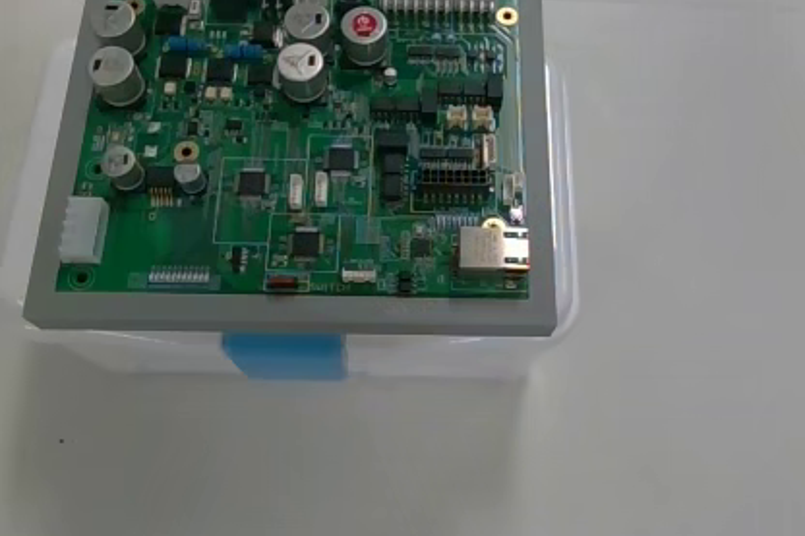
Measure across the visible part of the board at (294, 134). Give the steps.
Real size ≈ 17.1 cm
Edge pixels: (84, 132), (523, 138)
Size in pixels = sqrt((523 - 84)^2 + (138 - 132)^2) = 439 px
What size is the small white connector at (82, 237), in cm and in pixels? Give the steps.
Real size ≈ 2.5 cm
Edge pixels: (79, 262), (89, 197)
Size in pixels = sqrt((89 - 79)^2 + (262 - 197)^2) = 66 px
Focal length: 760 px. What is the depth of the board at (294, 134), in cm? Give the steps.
Distance from the camera = focal length * real size / size in pixels = 760 * 17.1 / 439 = 29.6 cm
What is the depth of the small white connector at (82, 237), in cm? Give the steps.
Distance from the camera = focal length * real size / size in pixels = 760 * 2.5 / 66 = 28.8 cm
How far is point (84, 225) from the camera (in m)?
0.274
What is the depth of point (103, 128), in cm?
29.4
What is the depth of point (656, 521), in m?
0.392
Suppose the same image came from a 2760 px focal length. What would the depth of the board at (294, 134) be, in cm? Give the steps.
Distance from the camera = focal length * real size / size in pixels = 2760 * 17.1 / 439 = 107.5 cm
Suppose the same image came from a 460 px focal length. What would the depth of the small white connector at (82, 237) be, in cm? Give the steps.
Distance from the camera = focal length * real size / size in pixels = 460 * 2.5 / 66 = 17.4 cm
